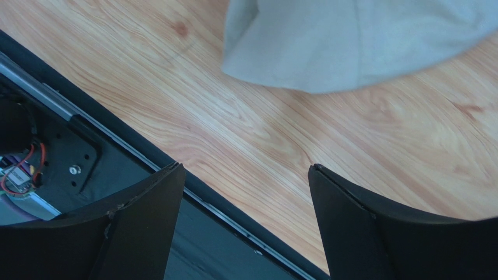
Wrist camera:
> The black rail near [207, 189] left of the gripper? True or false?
true
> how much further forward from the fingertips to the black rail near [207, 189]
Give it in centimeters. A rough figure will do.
Approx. 5 cm.
